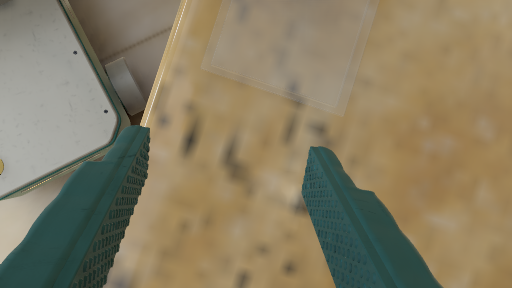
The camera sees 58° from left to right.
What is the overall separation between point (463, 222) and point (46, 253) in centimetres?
38.9

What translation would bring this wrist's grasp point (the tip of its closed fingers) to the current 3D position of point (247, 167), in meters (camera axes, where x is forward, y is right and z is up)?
(0.184, 0.005, -0.012)

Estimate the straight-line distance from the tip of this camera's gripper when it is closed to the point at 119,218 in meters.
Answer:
0.070

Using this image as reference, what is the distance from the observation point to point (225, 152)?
39.0 cm

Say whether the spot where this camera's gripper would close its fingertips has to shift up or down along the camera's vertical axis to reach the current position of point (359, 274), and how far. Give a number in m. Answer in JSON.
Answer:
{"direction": "down", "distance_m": 0.028}

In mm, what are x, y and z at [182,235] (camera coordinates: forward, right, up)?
(384, -62, -77)

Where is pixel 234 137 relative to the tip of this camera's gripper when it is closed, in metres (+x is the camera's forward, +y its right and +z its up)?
(0.183, -0.006, 0.013)

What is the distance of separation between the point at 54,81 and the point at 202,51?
2.366ft

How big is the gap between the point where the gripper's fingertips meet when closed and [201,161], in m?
0.183

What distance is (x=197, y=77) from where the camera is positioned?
0.389m

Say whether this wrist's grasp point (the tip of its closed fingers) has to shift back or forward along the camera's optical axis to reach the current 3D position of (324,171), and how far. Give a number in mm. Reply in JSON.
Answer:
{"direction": "back", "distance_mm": 28}

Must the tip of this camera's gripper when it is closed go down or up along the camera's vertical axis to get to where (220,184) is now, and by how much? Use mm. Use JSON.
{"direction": "down", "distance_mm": 27}

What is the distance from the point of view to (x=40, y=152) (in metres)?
0.986

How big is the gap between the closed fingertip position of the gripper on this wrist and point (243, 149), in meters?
0.184

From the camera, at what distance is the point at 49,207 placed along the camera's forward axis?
0.123 meters

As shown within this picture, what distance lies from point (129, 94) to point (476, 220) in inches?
34.43

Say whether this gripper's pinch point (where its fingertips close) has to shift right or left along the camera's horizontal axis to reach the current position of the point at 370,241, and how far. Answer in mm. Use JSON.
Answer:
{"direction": "right", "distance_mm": 45}

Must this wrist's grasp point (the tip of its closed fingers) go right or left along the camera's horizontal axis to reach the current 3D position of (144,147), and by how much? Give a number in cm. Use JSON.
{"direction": "left", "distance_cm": 3.2}

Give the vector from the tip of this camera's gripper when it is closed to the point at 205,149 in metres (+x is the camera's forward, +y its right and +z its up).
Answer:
(0.180, -0.030, 0.003)

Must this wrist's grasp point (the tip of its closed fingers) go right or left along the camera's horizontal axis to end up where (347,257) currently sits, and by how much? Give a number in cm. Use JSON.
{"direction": "right", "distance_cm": 4.0}
